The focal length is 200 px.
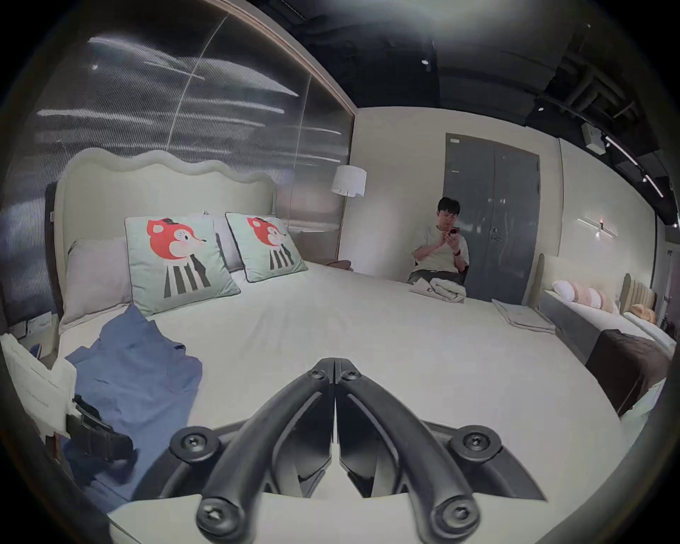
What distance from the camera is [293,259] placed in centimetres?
110.7

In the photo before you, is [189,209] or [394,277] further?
[394,277]

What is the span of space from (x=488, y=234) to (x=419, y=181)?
1.155 m

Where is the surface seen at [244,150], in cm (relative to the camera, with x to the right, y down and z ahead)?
(-69.7, -90.0, 119.9)

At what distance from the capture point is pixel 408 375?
1.299 ft

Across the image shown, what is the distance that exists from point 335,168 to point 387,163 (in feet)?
2.401

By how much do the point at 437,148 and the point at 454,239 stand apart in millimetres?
1687

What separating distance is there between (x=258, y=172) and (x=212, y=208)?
1.654ft

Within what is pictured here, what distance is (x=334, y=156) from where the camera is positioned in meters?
2.366

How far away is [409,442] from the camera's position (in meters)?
0.047

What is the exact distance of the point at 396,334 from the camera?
0.573 metres

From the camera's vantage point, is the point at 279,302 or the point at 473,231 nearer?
the point at 279,302

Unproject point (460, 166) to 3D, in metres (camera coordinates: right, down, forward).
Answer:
(1.589, -1.412, 2.113)

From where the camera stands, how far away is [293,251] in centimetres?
114.3

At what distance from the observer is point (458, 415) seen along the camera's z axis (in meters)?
0.272

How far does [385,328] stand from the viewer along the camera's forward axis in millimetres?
603

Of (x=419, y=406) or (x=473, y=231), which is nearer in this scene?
(x=419, y=406)

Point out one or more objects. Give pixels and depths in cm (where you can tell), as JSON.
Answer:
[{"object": "grey door", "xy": [493, 214], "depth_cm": 204.9}, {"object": "wavy headboard", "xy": [155, 185]}, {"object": "floor lamp", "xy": [347, 180], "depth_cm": 198.3}, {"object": "person", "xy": [441, 249], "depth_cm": 148.6}]
